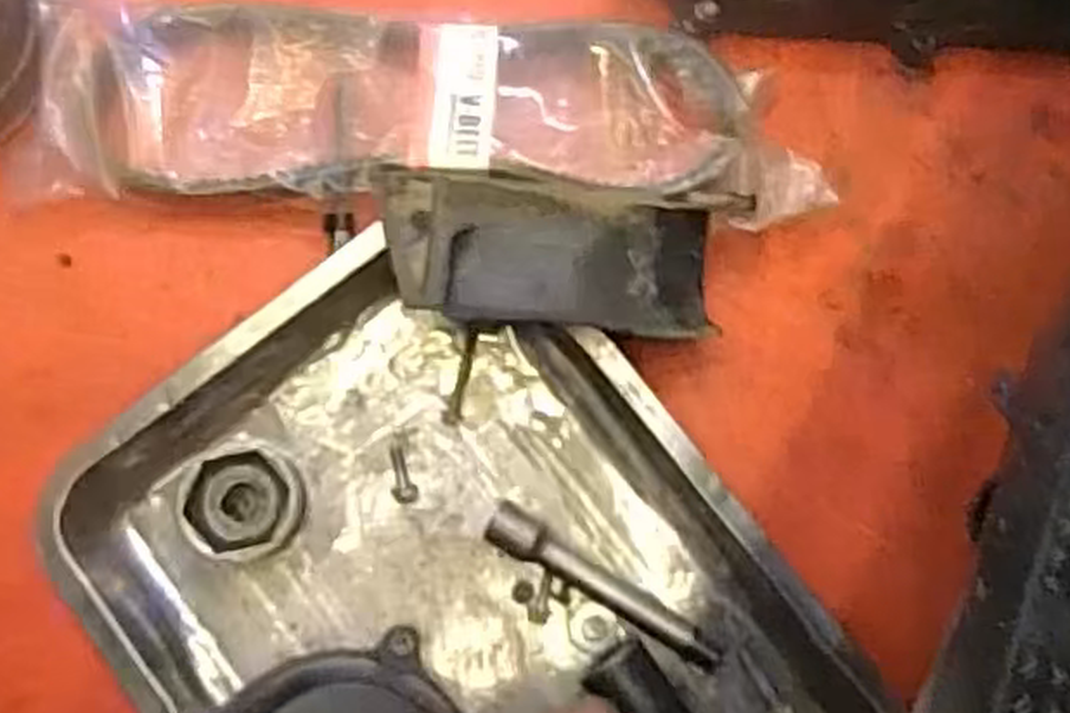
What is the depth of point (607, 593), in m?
0.461
